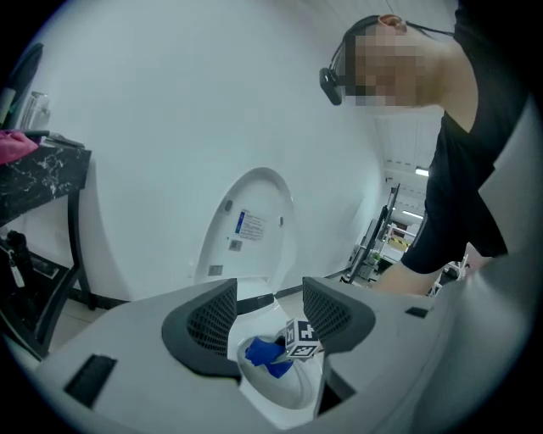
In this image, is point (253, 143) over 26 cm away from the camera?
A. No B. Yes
B.
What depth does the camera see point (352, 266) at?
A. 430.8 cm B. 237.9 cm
B.
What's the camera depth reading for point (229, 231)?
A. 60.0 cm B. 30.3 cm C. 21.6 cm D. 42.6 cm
D.
